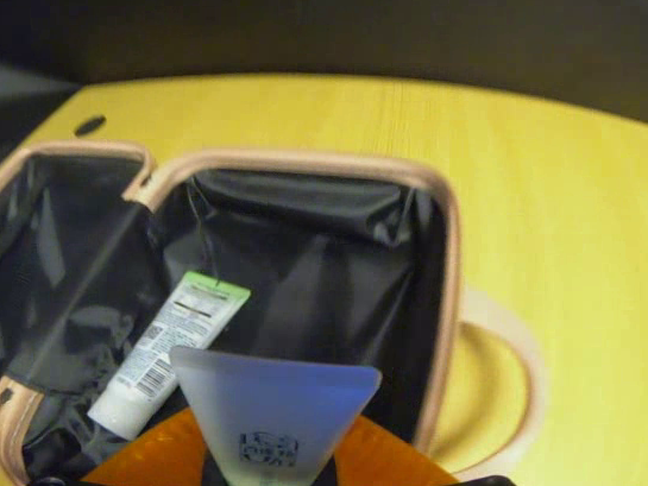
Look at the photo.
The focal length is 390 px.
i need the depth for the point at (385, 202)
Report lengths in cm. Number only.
27.5

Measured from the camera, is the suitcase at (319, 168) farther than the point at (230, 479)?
yes

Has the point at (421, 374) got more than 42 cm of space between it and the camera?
no

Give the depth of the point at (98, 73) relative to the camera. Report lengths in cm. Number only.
43.9

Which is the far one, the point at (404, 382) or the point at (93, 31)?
point at (93, 31)

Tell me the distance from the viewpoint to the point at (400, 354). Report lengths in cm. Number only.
22.6

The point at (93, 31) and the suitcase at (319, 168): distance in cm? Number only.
38.4

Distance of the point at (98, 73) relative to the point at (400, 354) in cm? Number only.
56.6

